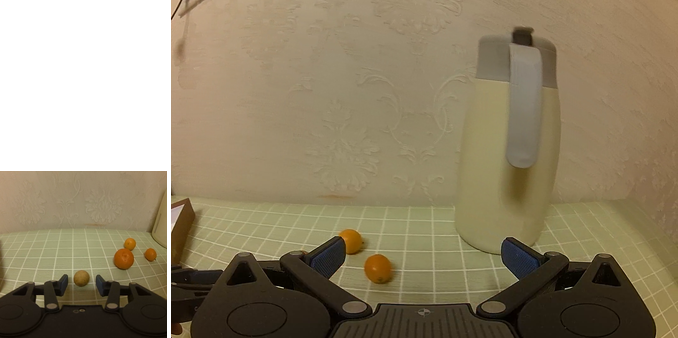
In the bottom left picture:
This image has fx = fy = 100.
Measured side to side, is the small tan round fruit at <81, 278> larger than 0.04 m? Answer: nope
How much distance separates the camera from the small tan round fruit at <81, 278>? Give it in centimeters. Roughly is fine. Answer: 16 cm
